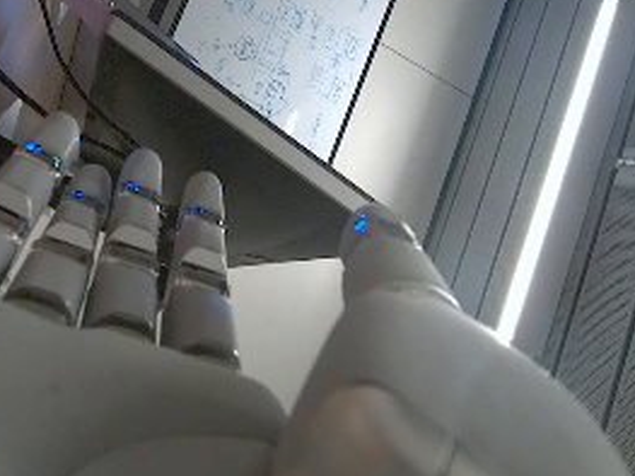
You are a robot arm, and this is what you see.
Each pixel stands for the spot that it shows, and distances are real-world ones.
Operator: Say how far the spot at pixel (x=377, y=170) is from the spot at pixel (x=571, y=192).
Robot: Estimated: 0.9 m.
Operator: Straight-line distance, the spot at pixel (x=281, y=76) to the spot at pixel (x=476, y=158)?
Robot: It's about 1.0 m.
Operator: Now find how far the spot at pixel (x=13, y=90) is from the spot at pixel (x=307, y=54).
Robot: Somewhere around 1.7 m.
Operator: what is distance of the spot at pixel (x=377, y=170) to the camera
Robot: 2.7 m from the camera.
Operator: Does the spot at pixel (x=462, y=124) fall at a range of less than 5.4 m from the camera? (Y/N)
Robot: Y
Operator: How far does the spot at pixel (x=571, y=192) lie from the point of view of this shot?
Robot: The depth is 2.0 m.
Operator: Distance of the spot at pixel (x=13, y=90) from the lens?
Robot: Approximately 0.5 m.
